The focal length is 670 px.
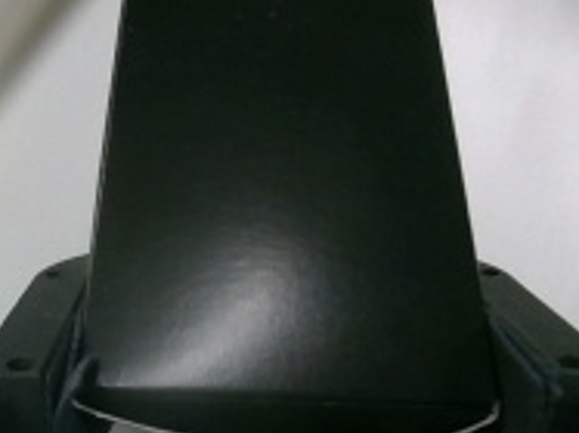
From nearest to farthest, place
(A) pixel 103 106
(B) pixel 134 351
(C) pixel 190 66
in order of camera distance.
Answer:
(B) pixel 134 351 → (C) pixel 190 66 → (A) pixel 103 106

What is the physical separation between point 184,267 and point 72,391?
0.020 m

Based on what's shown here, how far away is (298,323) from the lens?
0.264ft

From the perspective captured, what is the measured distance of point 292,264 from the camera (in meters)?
0.084

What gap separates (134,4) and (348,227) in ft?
0.166

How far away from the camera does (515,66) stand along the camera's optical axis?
0.197 m

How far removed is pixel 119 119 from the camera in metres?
0.092

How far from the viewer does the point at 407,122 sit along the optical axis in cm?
9.7

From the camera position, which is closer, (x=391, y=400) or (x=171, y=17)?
(x=391, y=400)

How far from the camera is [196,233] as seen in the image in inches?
3.33

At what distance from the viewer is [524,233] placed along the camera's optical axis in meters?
0.180

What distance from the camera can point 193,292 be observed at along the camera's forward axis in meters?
0.081

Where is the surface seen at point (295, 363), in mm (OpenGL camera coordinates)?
(1, -17, -78)

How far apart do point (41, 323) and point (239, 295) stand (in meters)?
0.025

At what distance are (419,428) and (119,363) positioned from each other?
0.036 meters

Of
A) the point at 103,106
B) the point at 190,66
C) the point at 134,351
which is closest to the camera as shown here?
the point at 134,351

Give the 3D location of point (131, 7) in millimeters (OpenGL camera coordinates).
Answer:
(-25, 33, -105)

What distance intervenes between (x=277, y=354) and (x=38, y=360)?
0.089 feet

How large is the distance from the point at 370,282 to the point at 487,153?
113 mm

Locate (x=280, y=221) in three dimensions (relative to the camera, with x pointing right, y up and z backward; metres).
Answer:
(-0.001, -0.001, -0.087)

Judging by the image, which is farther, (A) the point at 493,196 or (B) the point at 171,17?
(A) the point at 493,196

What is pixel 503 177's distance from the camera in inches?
7.27

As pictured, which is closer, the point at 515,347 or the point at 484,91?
the point at 515,347
